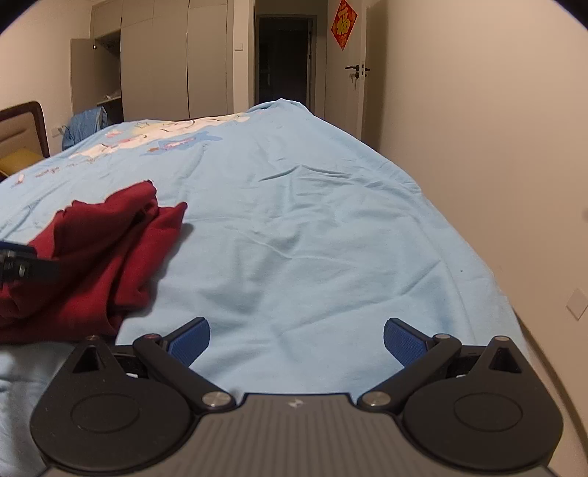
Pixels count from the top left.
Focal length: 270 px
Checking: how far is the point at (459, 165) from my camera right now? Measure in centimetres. 136.7 centimetres
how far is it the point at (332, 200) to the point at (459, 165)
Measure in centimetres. 142.1 centimetres
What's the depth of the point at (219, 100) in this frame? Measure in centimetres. 250.5 centimetres
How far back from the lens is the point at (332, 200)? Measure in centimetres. 39.5 centimetres
